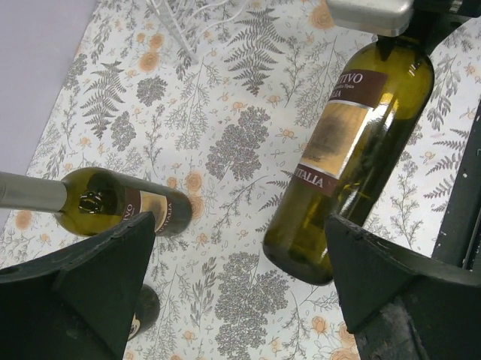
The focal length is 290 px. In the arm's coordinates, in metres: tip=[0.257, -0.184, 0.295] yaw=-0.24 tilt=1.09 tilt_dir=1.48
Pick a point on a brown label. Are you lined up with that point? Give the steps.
Brown label: pixel (358, 90)
Going straight down, the gripper lands at: (274, 230)
Offset right in the image ~ 0.072 m
Offset up in the image ~ 0.104 m
Image right, in the arm's axes = (cos(yaw), sin(yaw)) = (cos(-0.24), sin(-0.24)) = (0.971, -0.238)
Image up, in the arm's axes = (-sin(yaw), cos(yaw)) = (0.238, 0.971)
Move = offset right * image right + offset up * image up = 0.072 * (0.971, -0.238) + 0.104 * (0.238, 0.971) = (0.095, 0.084) m
Target = tip + move = (0.257, -0.184) + (0.095, 0.084) = (0.352, -0.100) m
Length of the move = sqrt(0.095**2 + 0.084**2) = 0.127 m
Lined up (within 0.02 m)? 0.127 >= 0.02, so no
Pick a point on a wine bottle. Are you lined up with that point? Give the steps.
Wine bottle: pixel (147, 307)
Going straight down, the gripper lands at: (274, 230)
Offset right in the image ~ -0.215 m
Offset up in the image ~ -0.106 m
Image right, in the arm's axes = (cos(yaw), sin(yaw)) = (cos(-0.24), sin(-0.24)) = (0.971, -0.238)
Image up, in the arm's axes = (-sin(yaw), cos(yaw)) = (0.238, 0.971)
Move = offset right * image right + offset up * image up = -0.215 * (0.971, -0.238) + (-0.106) * (0.238, 0.971) = (-0.234, -0.052) m
Target = tip + move = (0.257, -0.184) + (-0.234, -0.052) = (0.023, -0.236) m
Length of the move = sqrt((-0.234)**2 + (-0.052)**2) = 0.240 m
Lined up (within 0.02 m)? 0.240 >= 0.02, so no
